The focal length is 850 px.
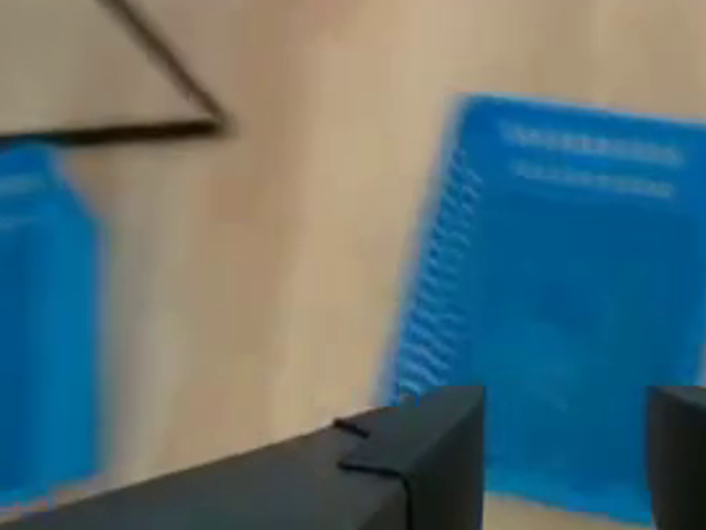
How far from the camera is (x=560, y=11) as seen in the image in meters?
0.42

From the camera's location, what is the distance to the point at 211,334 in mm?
408

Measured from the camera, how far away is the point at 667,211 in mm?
364

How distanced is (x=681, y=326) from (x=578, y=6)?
0.574ft

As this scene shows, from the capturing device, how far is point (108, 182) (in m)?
0.46

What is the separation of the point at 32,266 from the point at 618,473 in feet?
0.98

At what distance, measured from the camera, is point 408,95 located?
1.401ft

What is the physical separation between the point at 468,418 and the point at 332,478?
25 millimetres

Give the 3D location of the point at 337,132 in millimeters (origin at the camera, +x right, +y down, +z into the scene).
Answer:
(-6, -66, 430)

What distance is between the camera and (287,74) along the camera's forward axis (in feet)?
1.48

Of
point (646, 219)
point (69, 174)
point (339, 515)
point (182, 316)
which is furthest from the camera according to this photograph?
point (69, 174)

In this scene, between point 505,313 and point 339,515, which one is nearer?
point 339,515

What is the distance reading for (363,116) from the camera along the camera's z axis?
16.92 inches

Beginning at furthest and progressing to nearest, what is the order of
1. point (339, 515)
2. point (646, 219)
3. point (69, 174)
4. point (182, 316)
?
point (69, 174) → point (182, 316) → point (646, 219) → point (339, 515)

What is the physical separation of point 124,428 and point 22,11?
0.861 ft

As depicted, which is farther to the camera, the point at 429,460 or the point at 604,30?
the point at 604,30

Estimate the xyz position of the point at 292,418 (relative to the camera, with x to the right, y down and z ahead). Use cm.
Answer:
(-2.5, 6.8, 38.3)

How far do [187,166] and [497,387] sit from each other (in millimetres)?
195

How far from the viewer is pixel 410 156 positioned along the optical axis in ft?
1.36

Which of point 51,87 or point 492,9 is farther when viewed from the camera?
point 51,87

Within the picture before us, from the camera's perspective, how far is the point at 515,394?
0.36m

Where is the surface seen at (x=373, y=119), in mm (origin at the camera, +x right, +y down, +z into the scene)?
(12, -72, 428)

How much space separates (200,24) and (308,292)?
0.17 m
